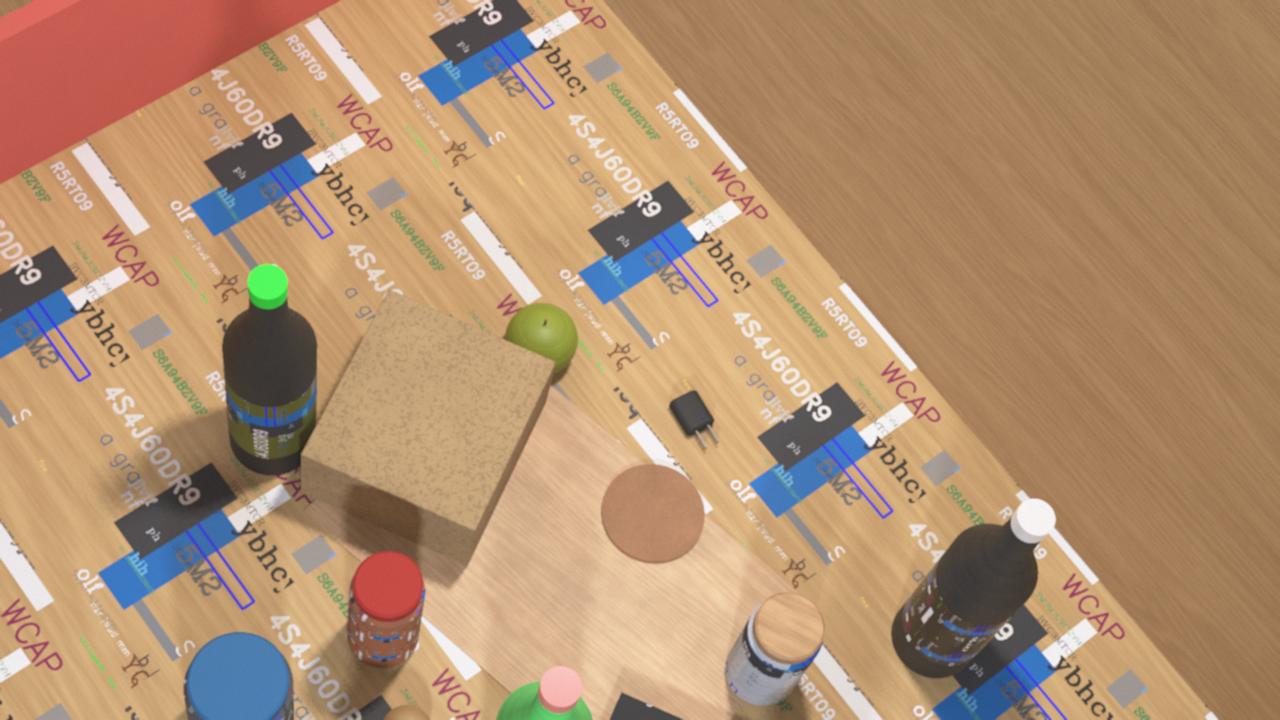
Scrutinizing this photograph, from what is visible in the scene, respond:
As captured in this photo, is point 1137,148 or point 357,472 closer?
point 357,472

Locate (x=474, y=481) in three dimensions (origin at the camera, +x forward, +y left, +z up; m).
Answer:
(1.811, 0.140, -0.103)

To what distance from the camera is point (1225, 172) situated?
324.7 centimetres

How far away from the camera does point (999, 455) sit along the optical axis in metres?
2.99

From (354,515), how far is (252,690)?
24.9 centimetres

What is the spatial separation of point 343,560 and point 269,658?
0.20 m

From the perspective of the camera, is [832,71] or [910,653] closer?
[910,653]

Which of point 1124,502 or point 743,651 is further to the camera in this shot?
point 1124,502

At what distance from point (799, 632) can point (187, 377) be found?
0.59m

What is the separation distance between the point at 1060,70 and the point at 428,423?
174.6 cm

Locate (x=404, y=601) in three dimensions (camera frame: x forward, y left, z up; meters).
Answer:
(1.710, 0.188, -0.193)

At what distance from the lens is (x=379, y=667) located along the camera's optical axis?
181.7cm

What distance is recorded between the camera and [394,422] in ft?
5.98

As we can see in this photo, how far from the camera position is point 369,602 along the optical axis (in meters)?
1.71

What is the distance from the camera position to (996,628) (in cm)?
177.3

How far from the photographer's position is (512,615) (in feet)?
6.10

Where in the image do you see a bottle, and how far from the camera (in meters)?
[971,592], 1.718 meters

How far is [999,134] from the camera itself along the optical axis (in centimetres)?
321.8
